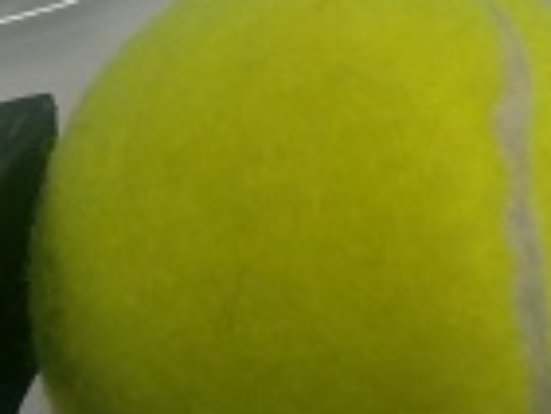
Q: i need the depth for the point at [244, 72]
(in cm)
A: Approx. 7.2 cm.
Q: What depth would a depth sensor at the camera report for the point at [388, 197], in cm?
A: Approx. 6.5 cm.
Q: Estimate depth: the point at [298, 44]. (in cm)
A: Approx. 7.2 cm.
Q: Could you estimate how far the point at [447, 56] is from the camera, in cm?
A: Approx. 7.0 cm.
